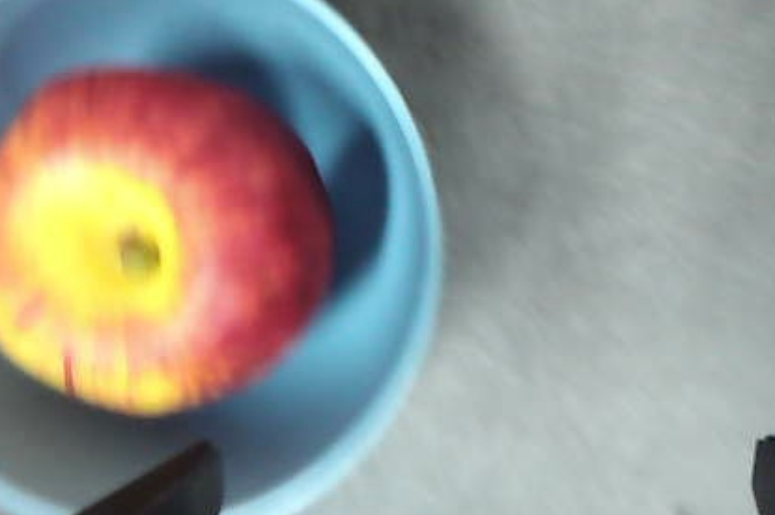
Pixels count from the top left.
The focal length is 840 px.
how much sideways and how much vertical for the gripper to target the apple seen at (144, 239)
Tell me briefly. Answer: I'd say 67 mm to the left and 18 mm up.
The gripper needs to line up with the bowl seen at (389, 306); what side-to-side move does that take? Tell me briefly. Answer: That's 23 mm to the left.
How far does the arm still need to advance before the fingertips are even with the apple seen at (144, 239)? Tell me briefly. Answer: Something like 49 mm.
